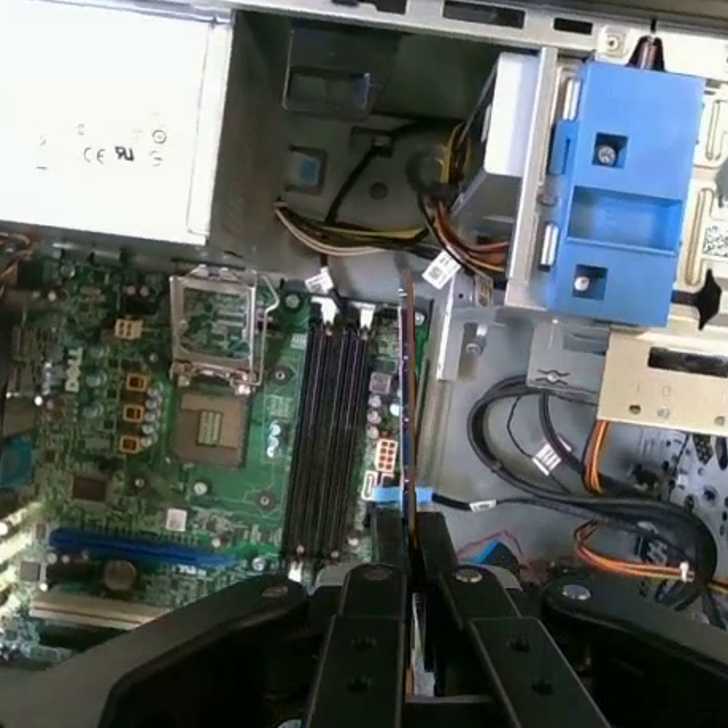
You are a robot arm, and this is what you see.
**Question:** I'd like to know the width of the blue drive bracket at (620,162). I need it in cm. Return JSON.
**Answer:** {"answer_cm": 4.2}

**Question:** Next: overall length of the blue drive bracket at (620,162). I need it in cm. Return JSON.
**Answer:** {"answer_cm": 8.1}

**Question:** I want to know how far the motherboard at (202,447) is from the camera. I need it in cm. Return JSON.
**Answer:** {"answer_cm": 36.6}

